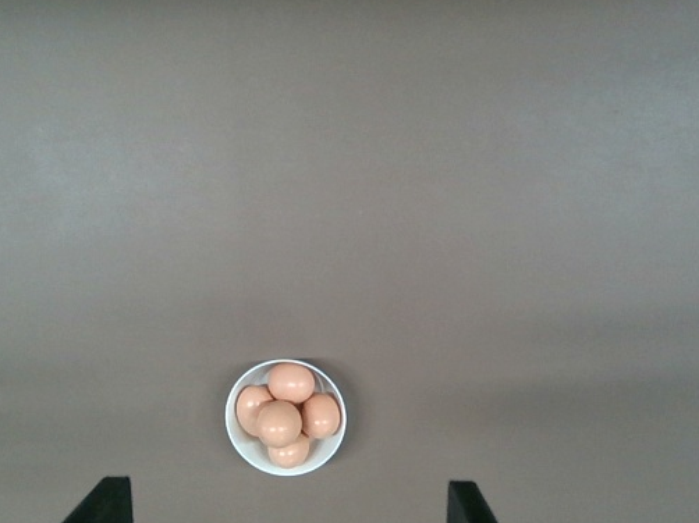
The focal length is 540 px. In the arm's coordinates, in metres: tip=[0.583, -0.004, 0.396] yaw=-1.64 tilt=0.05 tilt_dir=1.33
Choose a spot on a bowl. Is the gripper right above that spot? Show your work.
Bowl: pixel (231, 420)
Where the gripper would land: (335, 312)
Offset right in the image ≈ -0.103 m
Offset up in the image ≈ -0.103 m
Image right, in the arm's axes = (cos(yaw), sin(yaw)) = (cos(-1.64), sin(-1.64)) = (-0.069, -0.998)
Image up, in the arm's axes = (-sin(yaw), cos(yaw)) = (0.998, -0.069)
Move = offset right × image right + offset up × image up = -0.103 × (-0.069, -0.998) + (-0.103) × (0.998, -0.069) = (-0.096, 0.110) m
New position = tip + move = (0.583, -0.004) + (-0.096, 0.110) = (0.487, 0.106) m
Length of the move = √((-0.096)² + 0.110²) = 0.146 m
Lined up (within 0.02 m)? 0.146 ≥ 0.02, so no
